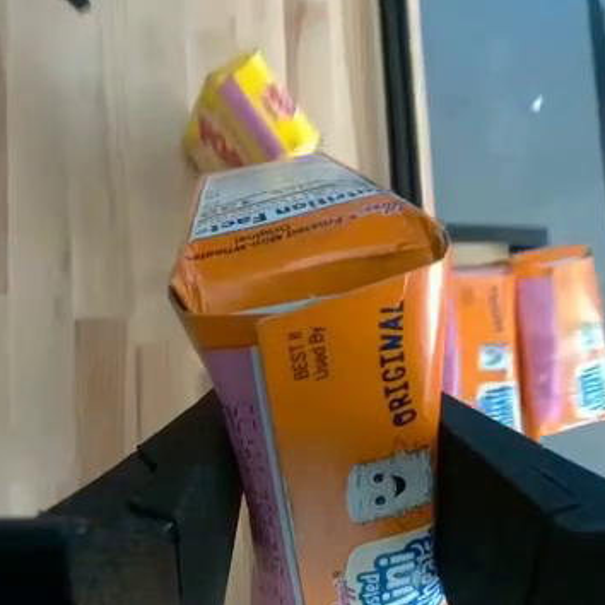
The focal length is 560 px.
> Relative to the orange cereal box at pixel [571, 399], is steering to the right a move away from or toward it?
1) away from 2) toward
2
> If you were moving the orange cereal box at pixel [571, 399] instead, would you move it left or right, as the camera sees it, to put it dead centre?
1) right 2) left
2
